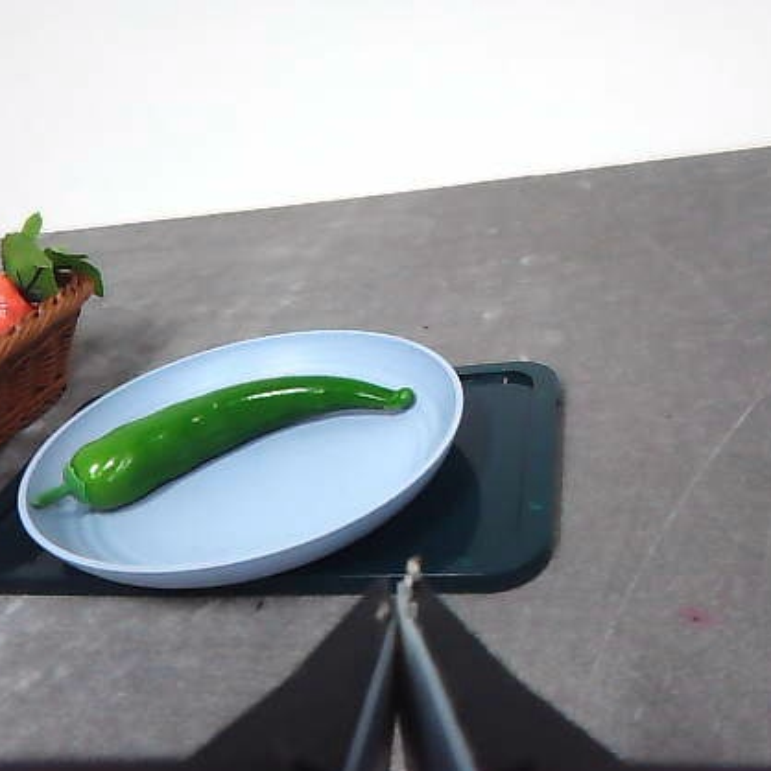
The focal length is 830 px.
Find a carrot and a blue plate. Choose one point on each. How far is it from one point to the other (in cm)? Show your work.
Carrot: pixel (0, 299), depth: about 46.6 cm
Blue plate: pixel (286, 498), depth: about 36.4 cm
Difference in the image plane: about 20.2 cm
Depth difference = 46.6 - 36.4 = 10.2 cm
Straight-line distance = sqrt(difference in the image plane^2 + depth difference^2) = sqrt(20.2^2 + 10.2^2) = 22.6 cm
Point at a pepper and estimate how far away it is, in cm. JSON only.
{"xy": [152, 450], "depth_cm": 37.3}
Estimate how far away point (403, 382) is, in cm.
41.6
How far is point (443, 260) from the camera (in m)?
0.592
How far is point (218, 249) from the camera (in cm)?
70.2
